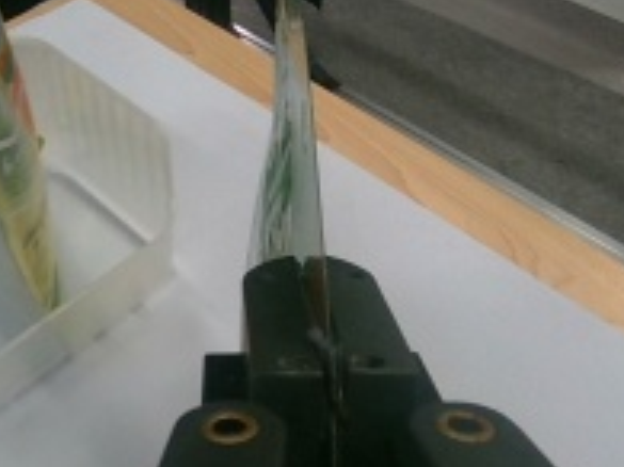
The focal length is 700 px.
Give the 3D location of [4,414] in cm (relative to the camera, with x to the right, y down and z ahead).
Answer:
(-15.1, 8.9, 32.4)

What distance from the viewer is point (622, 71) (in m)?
1.612

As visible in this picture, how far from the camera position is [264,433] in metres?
0.069

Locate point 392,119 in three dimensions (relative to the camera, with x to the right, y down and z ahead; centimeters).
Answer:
(15.9, -23.1, 147.0)

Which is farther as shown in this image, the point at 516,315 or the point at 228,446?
the point at 516,315

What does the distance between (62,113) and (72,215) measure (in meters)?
0.061

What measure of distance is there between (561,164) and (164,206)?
3.914 ft

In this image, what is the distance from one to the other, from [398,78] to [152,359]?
4.278 feet

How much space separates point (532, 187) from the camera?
1363 mm

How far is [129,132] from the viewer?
35.3 cm

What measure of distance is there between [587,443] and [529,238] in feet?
0.476

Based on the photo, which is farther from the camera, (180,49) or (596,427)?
(180,49)

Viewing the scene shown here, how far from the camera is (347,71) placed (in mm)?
1572

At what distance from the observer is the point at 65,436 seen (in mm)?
320

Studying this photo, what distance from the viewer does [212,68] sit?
0.543m

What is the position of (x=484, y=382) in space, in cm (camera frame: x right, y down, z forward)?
(8.5, 7.5, 35.5)

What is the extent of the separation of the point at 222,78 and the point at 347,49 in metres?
1.139

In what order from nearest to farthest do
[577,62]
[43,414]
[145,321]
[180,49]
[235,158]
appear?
[43,414]
[145,321]
[235,158]
[180,49]
[577,62]

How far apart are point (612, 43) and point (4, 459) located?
163.8 centimetres

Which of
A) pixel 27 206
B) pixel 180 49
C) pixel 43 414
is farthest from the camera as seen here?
pixel 180 49

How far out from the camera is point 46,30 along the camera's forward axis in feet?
1.769

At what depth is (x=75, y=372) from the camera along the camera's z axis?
1.122ft
